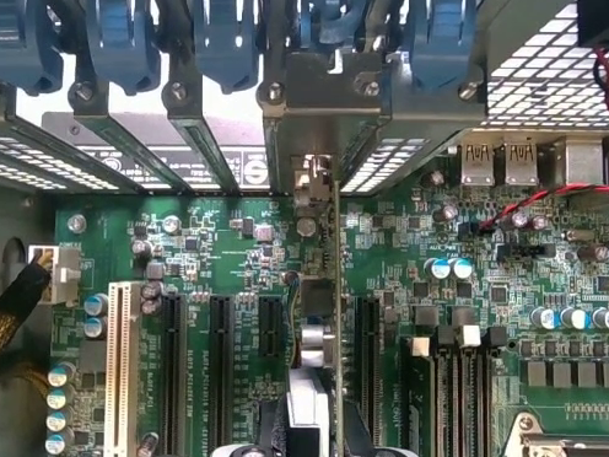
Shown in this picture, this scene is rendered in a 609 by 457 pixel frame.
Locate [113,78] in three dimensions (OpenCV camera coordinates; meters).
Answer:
(-0.038, -0.030, 0.093)

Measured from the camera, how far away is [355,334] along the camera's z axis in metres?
0.208

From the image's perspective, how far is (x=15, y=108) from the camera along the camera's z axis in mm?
103

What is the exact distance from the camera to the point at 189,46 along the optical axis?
0.100 meters

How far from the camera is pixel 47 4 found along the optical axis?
3.58 inches

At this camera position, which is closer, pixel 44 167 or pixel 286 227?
pixel 44 167

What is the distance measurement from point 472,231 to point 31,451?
0.211 metres

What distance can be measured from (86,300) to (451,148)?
0.163m

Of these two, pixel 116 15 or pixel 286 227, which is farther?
pixel 286 227

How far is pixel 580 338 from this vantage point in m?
0.214

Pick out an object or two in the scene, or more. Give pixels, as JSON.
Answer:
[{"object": "gpu", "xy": [318, 338]}]

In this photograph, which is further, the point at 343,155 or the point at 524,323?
the point at 524,323

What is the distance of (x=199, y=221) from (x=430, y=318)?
0.108 meters

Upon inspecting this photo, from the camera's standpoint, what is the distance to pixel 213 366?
0.669 ft

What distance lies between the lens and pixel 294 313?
0.207 meters

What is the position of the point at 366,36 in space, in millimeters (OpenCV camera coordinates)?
(13, -40, 102)

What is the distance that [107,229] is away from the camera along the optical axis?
0.680ft

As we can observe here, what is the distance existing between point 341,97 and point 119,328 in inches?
5.53
